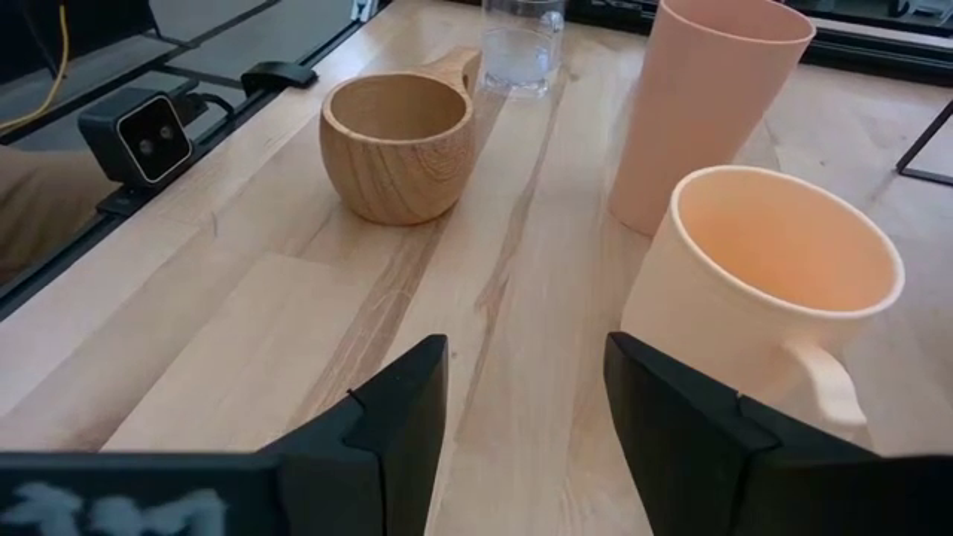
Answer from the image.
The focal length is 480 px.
If we keep only the pixel columns to the right of the cup's center, is the handle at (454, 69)'s center kept?
[A] yes
[B] no
=> [B]
Would shifting the cup to the right, in the camera's view, reduce its clearance from the handle?
[A] no
[B] yes
=> [A]
If a grayscale depth render shows close things white and distant things black, which would be whiter, the handle or the cup?
[A] the handle
[B] the cup
=> [B]
Would a camera move just long enough to touch the handle be too short to touch the cup?
[A] yes
[B] no
=> [B]
